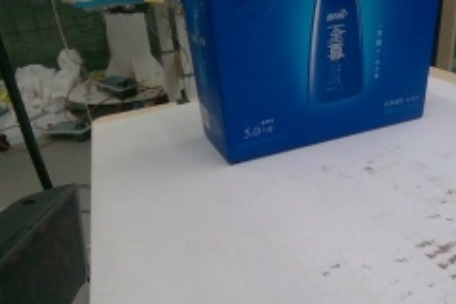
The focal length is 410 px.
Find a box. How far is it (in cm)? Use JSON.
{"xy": [312, 50], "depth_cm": 40.6}
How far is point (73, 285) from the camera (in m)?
0.085
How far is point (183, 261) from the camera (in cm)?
30.4
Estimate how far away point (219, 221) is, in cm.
34.5
